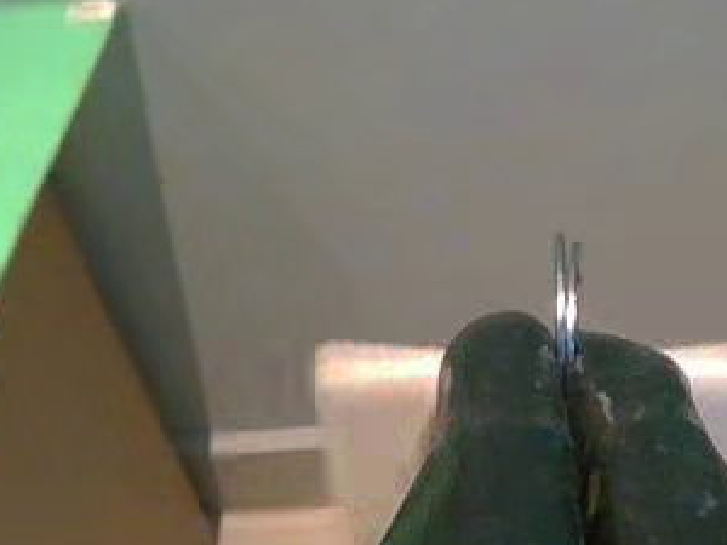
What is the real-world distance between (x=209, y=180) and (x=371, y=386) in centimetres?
55.6

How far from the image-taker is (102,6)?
0.55 m

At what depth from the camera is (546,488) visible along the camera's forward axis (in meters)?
0.06

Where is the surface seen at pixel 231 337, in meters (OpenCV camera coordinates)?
(-0.099, 0.051, 0.767)

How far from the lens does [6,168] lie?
428 mm

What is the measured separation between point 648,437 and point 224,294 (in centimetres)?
67.2

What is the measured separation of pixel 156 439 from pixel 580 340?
0.68 m

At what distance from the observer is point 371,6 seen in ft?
1.84

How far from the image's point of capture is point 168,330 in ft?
2.49

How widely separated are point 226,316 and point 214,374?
0.07 m

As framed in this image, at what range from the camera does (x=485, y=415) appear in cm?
7.4

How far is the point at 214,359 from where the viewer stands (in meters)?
0.78

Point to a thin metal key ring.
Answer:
(565,282)

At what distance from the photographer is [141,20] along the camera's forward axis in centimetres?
57.1

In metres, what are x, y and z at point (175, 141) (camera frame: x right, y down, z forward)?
(-0.115, -0.080, 0.629)

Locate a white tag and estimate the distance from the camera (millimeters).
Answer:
[384, 408], 108 millimeters
